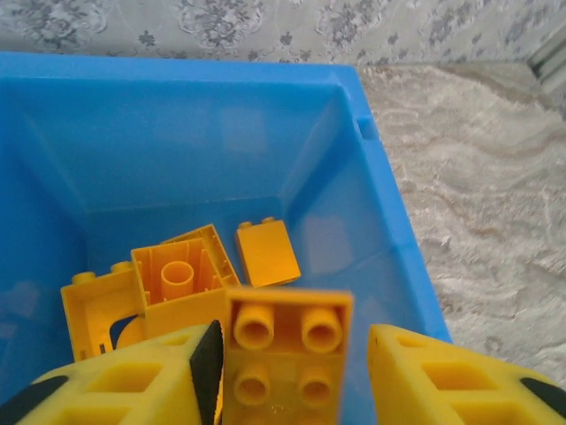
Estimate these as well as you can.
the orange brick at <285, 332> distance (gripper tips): 4 mm
